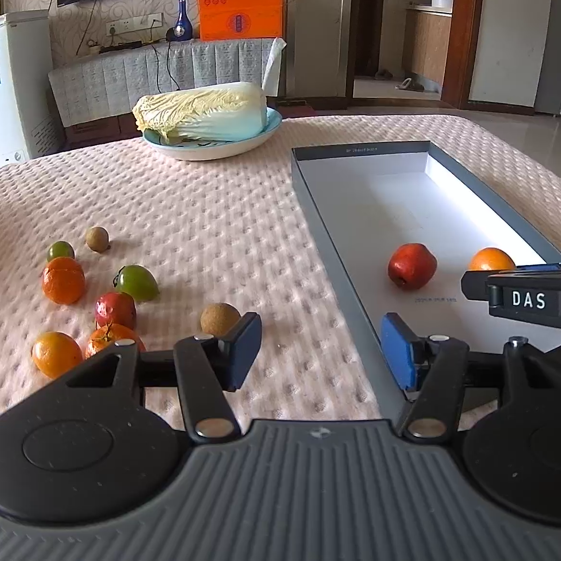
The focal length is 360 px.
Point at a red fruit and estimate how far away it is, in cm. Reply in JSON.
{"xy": [412, 266], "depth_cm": 25.0}
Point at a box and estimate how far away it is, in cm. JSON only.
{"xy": [241, 0], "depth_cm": 139.1}
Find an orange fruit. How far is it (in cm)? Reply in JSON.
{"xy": [64, 285], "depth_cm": 22.3}
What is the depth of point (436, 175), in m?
0.409
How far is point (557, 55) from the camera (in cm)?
245.8
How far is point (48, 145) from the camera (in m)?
1.465
